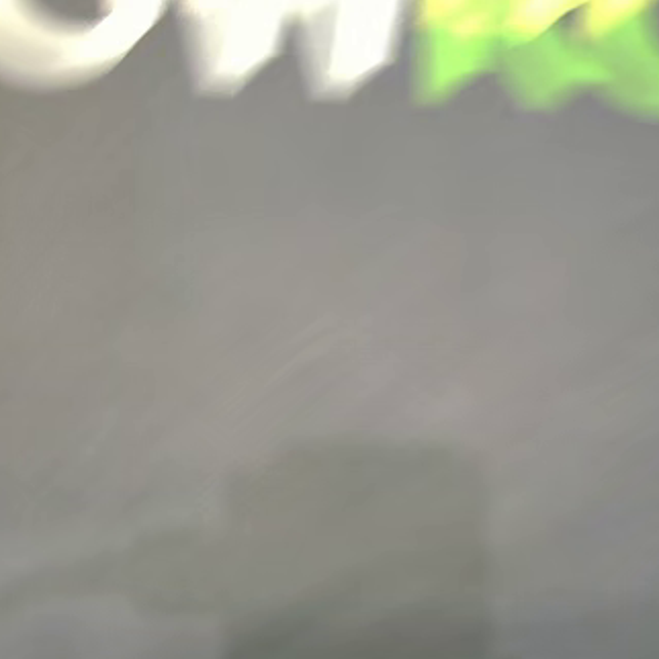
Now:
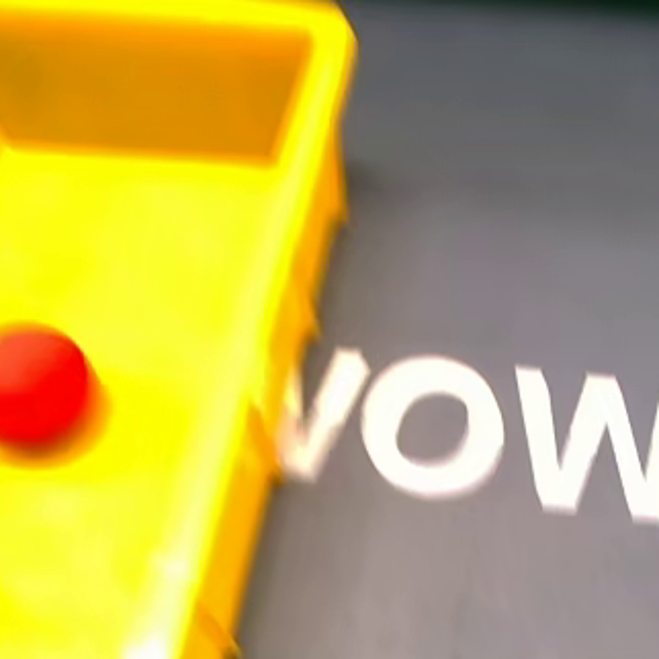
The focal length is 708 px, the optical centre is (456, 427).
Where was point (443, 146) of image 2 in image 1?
out of view
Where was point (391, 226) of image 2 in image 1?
out of view
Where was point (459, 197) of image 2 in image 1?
out of view
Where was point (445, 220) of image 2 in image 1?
out of view
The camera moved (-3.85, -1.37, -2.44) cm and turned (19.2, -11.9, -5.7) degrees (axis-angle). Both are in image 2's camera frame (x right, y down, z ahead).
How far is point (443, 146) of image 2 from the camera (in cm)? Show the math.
Match in image 1: out of view, so can't triangulate
Depth ~ 27.9 cm
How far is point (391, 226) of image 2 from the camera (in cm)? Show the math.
Match in image 1: out of view, so can't triangulate
Depth ~ 25.8 cm
